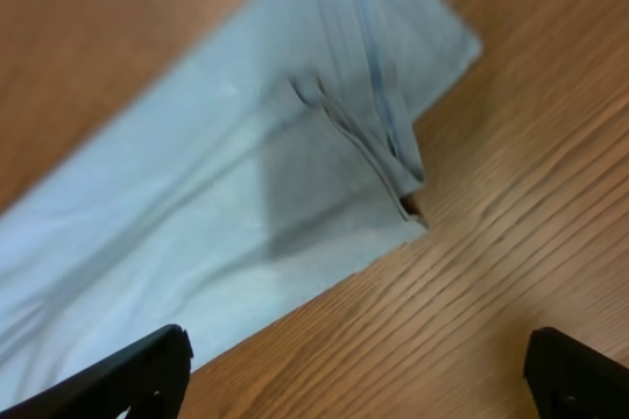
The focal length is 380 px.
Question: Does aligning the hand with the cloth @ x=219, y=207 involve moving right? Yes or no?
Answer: no

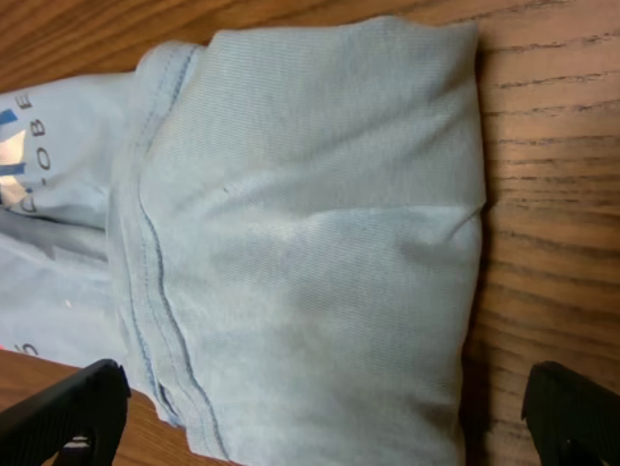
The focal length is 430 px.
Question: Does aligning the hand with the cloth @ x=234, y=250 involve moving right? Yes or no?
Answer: no

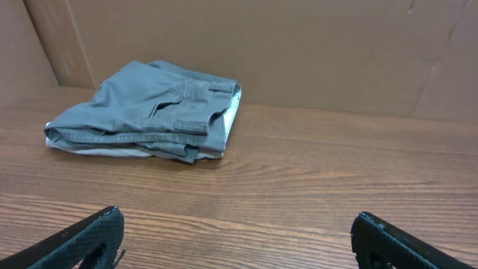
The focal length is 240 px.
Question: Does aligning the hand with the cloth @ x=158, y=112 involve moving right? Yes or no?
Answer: no

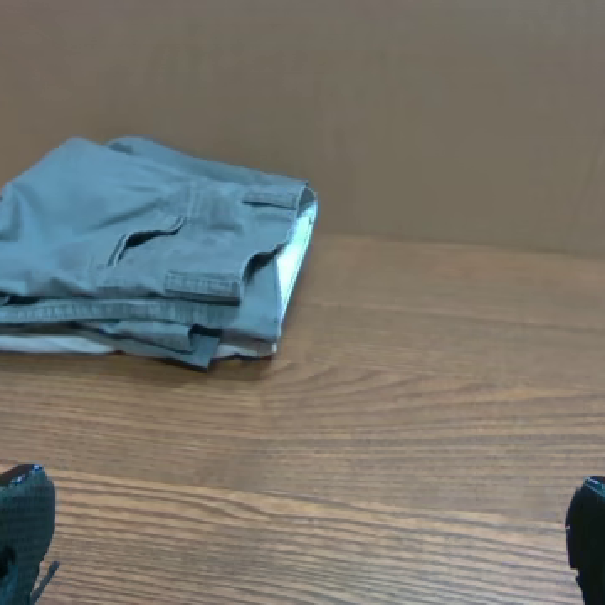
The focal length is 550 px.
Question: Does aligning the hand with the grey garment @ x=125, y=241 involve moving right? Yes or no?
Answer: no

